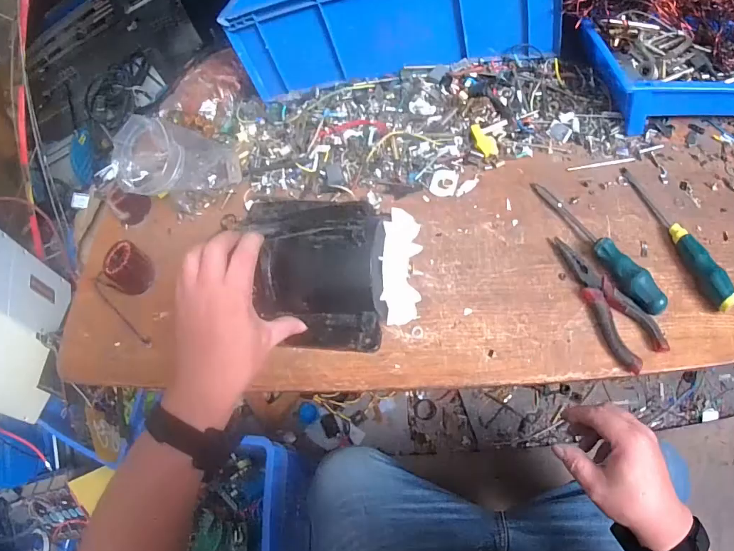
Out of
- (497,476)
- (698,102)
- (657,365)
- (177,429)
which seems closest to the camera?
(177,429)

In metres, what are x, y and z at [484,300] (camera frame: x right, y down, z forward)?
(0.115, 0.024, 0.417)

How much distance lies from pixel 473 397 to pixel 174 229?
807mm

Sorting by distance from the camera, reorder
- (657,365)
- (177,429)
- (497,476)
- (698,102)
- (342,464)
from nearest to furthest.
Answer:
1. (177,429)
2. (657,365)
3. (698,102)
4. (342,464)
5. (497,476)

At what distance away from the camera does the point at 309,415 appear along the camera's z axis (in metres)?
1.112

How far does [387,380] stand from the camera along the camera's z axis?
0.405 m

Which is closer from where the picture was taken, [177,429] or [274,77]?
[177,429]

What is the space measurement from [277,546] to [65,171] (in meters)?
1.696

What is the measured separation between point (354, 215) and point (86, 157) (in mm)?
1648

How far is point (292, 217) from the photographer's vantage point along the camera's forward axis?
38.6cm

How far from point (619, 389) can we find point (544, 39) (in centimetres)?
84.7

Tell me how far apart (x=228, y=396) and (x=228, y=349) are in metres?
0.037

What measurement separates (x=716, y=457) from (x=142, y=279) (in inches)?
49.39

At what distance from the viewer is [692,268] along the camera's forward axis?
0.356m

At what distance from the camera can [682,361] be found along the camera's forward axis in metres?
0.331

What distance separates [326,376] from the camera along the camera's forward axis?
42.7 centimetres

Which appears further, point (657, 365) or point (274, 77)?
point (274, 77)

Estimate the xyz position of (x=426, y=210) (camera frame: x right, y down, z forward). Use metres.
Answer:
(0.066, -0.073, 0.486)

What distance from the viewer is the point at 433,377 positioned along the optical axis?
39.6 cm

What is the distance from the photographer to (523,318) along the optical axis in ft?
1.306

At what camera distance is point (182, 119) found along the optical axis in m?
0.656

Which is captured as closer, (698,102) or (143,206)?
(698,102)

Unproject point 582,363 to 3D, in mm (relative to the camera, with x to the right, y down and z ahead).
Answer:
(198, 79, 363)
